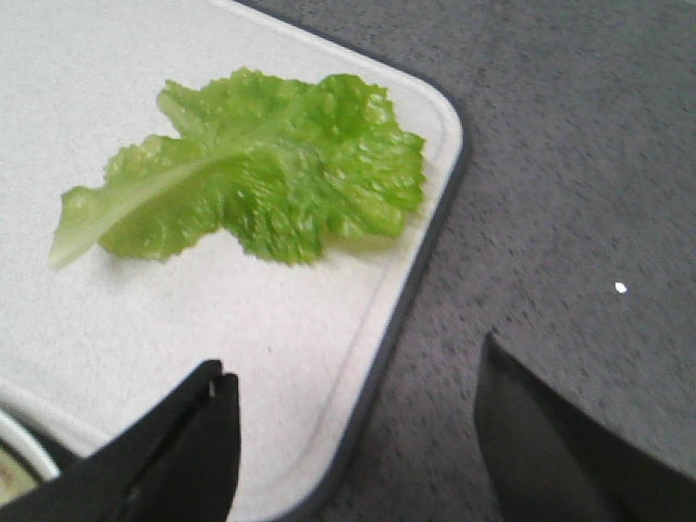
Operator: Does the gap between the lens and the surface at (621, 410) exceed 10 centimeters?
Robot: Yep.
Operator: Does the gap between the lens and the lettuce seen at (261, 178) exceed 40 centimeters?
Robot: Nope.
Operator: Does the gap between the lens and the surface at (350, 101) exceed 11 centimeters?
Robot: Yep.
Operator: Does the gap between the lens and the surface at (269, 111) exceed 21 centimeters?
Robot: Yep.
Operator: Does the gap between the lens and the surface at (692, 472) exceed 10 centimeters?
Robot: Yep.
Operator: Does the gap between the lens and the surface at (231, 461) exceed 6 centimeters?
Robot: Yep.
